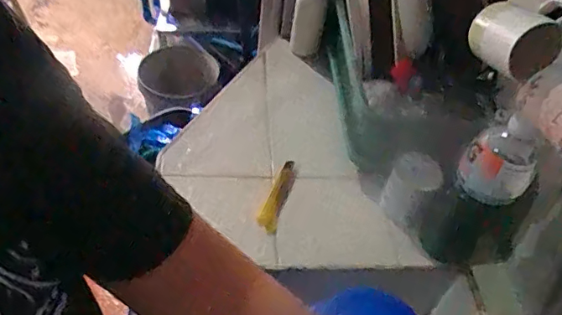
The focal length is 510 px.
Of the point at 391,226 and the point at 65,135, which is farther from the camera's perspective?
the point at 391,226

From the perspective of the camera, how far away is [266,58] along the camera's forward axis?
3.582ft

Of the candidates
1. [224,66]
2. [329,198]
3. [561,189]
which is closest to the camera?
[561,189]

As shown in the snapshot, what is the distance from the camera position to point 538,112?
1.876 feet

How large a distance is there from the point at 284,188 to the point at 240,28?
42.38 inches

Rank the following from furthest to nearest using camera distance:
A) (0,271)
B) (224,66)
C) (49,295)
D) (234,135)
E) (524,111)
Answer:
(224,66) > (234,135) > (524,111) > (49,295) > (0,271)

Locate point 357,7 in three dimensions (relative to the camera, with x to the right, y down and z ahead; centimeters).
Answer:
(13.5, -26.5, 90.4)

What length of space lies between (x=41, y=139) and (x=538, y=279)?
2.358 ft

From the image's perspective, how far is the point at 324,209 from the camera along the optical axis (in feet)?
2.983

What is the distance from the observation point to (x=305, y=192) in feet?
3.057

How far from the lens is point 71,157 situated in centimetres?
29.8

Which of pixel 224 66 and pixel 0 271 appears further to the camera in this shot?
pixel 224 66

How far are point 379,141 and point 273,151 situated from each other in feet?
0.654

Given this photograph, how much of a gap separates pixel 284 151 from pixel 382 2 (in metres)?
0.315

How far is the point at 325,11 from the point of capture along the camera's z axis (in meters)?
1.006

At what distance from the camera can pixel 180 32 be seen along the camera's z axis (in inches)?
76.44

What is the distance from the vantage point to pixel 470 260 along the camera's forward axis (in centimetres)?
82.4

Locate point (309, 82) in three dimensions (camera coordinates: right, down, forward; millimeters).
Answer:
(56, -150, 1026)

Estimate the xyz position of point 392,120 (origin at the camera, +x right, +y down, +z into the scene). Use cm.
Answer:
(19.4, -6.5, 89.0)

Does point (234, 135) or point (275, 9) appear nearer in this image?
point (234, 135)

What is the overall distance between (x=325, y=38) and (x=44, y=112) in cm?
80.5

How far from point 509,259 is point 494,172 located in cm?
18.6

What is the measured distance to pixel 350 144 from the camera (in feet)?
3.009
